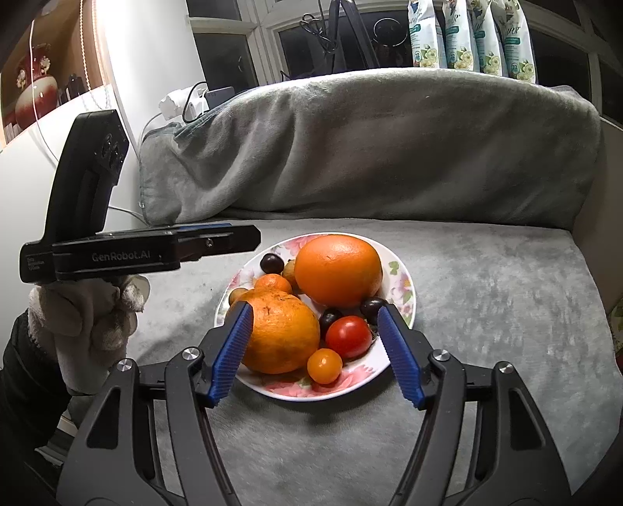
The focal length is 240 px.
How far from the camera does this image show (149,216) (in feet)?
1.41

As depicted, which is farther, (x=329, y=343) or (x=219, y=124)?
(x=219, y=124)

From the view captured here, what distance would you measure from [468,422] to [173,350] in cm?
28.2

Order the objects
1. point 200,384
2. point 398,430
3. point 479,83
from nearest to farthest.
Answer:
point 200,384
point 398,430
point 479,83

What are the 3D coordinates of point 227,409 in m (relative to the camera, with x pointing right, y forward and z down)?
(-0.071, 0.154, 0.135)

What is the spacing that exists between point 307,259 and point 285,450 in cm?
15.4

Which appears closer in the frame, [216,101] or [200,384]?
[200,384]

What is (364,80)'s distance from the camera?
21.8cm

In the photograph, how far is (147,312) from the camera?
0.879 feet

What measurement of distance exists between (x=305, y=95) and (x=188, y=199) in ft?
0.99

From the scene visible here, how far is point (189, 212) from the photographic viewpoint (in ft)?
1.38

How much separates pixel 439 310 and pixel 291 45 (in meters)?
1.19

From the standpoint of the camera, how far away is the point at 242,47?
754 mm

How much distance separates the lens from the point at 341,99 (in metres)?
0.24

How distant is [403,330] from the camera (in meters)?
0.09

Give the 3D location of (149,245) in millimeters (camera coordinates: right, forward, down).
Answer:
(-84, 102, 0)

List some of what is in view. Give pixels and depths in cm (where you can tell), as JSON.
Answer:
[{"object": "yellow tomato", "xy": [324, 366], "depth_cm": 14.0}, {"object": "small mandarin", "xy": [273, 283]}, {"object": "red tomato", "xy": [348, 336], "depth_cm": 15.9}, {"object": "floral plate", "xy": [401, 280], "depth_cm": 19.7}, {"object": "blanket-covered backrest", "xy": [370, 148], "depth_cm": 26.2}]

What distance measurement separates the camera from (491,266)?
0.21m
